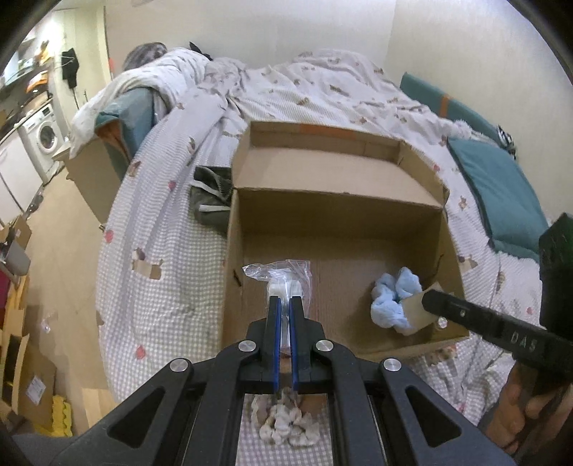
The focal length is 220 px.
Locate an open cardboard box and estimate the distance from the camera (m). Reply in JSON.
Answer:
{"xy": [337, 219], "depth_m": 0.285}

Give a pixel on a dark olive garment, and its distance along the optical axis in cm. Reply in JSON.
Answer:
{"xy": [210, 194], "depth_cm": 37.0}

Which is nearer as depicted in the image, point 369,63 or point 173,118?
point 173,118

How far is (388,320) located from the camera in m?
0.233

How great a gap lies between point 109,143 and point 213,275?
36.9 cm

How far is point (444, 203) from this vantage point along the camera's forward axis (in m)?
0.252

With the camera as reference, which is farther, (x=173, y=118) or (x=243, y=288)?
(x=173, y=118)

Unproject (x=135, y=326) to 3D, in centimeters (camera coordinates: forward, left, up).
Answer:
(25.0, 21.4, -11.9)

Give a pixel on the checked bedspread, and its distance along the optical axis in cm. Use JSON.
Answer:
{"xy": [161, 287], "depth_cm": 28.6}

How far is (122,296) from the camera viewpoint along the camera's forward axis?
0.259 m

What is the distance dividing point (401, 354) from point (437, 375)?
0.123 meters

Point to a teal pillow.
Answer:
(501, 194)

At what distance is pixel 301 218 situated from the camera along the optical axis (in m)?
0.285

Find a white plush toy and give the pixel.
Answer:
[283,278]

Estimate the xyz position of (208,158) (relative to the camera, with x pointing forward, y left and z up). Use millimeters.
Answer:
(472, 180, 203)

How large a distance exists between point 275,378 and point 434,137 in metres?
0.965

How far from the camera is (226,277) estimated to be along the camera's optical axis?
0.621 ft

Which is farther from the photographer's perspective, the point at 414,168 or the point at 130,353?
the point at 414,168

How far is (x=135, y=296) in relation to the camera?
0.271 m

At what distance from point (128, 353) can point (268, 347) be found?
282mm

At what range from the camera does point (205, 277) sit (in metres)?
0.306

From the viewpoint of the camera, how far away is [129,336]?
24.2 centimetres
